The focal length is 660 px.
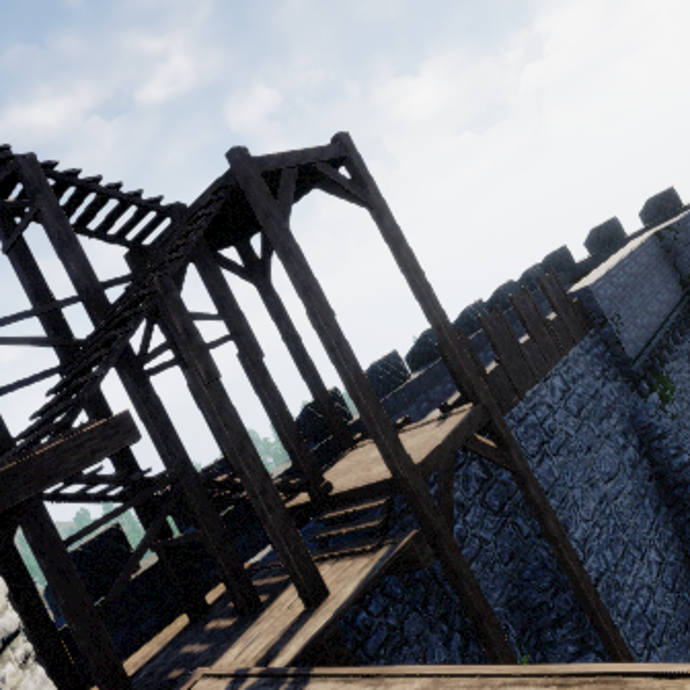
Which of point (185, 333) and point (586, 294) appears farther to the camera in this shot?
point (586, 294)

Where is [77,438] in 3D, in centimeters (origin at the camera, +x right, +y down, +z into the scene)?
(-261, 89, 630)

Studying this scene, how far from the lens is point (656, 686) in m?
4.67

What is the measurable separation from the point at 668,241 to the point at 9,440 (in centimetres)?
2503

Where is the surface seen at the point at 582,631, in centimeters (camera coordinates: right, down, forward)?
(452, 547, 1336)

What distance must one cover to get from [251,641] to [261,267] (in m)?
8.60

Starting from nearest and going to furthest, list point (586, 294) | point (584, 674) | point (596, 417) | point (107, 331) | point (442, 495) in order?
1. point (584, 674)
2. point (107, 331)
3. point (442, 495)
4. point (596, 417)
5. point (586, 294)

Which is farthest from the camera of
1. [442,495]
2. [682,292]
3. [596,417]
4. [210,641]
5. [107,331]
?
[682,292]

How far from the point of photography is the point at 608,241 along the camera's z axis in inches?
1200

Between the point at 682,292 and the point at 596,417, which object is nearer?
the point at 596,417

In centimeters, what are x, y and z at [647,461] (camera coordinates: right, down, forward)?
(861, 324, 1962)

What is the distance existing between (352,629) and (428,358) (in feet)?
41.9

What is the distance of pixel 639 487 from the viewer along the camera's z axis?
18696 millimetres

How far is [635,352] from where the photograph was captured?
67.4ft

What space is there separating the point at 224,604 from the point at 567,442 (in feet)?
31.5

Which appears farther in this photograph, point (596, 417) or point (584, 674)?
point (596, 417)

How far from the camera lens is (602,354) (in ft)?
66.4

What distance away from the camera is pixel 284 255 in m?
10.7

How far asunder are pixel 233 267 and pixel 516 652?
9605 millimetres

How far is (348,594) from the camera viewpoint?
9.14 meters

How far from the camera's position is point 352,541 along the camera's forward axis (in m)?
11.4

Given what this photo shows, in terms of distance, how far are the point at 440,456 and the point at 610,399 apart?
9.97 meters

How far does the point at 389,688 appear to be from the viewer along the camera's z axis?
6246mm
